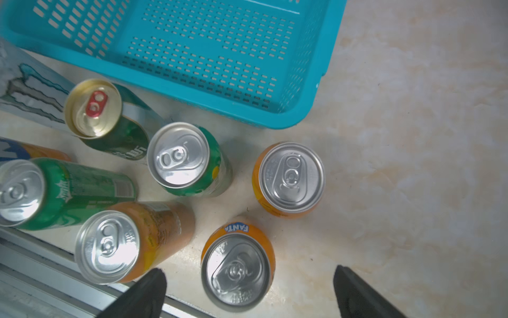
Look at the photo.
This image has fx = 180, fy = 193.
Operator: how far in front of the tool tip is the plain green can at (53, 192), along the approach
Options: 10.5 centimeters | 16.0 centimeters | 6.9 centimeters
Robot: 6.9 centimeters
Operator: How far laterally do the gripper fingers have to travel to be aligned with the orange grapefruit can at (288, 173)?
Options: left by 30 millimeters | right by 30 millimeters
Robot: right by 30 millimeters
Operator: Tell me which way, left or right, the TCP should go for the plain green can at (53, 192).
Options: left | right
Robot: left
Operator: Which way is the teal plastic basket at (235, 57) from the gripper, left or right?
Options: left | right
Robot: left
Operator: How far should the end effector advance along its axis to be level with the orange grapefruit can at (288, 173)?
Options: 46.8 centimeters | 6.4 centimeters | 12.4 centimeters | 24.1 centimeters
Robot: 6.4 centimeters
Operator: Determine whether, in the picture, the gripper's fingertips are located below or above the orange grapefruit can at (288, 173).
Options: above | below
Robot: below
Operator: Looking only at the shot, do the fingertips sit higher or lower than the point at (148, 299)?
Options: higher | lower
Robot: higher
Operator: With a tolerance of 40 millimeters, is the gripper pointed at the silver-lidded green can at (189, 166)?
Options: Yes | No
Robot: No
